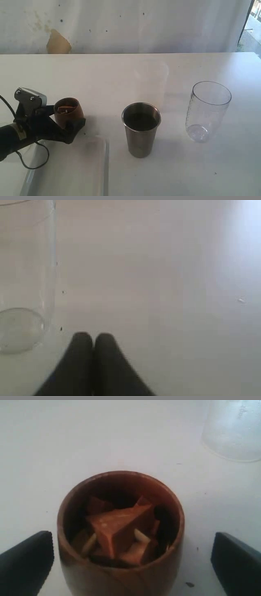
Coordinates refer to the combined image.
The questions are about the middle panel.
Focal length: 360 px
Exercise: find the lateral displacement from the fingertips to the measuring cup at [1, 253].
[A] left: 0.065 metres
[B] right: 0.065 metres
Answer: A
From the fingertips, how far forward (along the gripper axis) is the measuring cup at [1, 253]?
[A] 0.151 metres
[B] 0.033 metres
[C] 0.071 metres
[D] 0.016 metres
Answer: A
